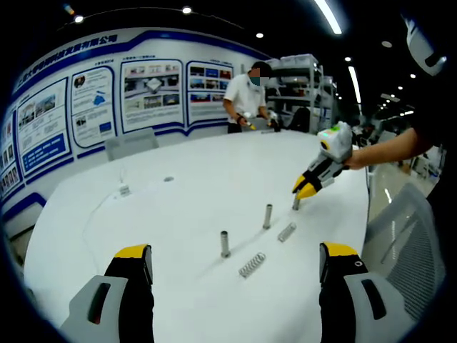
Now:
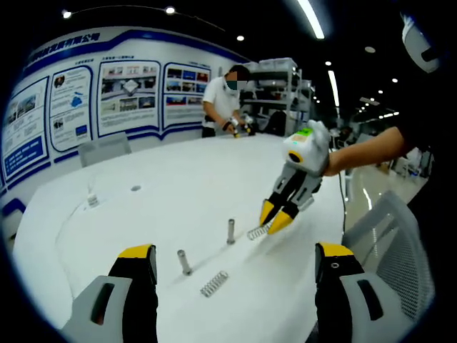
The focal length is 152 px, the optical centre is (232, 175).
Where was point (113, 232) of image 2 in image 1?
[146, 219]
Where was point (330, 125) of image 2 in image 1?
[352, 122]
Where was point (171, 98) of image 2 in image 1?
[195, 96]
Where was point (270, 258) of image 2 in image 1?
[303, 242]
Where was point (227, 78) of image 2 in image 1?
[250, 75]
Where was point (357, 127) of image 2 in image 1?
[379, 125]
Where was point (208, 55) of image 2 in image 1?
[230, 53]
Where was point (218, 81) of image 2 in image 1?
[241, 78]
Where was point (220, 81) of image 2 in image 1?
[243, 78]
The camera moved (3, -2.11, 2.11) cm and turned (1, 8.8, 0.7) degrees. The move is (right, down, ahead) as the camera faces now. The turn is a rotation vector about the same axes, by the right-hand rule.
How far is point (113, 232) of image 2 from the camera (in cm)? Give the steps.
Match in image 1: (146, 219)
Lens distortion: too large to triangulate
Depth ≈ 25.7 cm
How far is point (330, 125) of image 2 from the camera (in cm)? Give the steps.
Match in image 1: (352, 122)
Lens distortion: too large to triangulate
Depth ≈ 412.6 cm
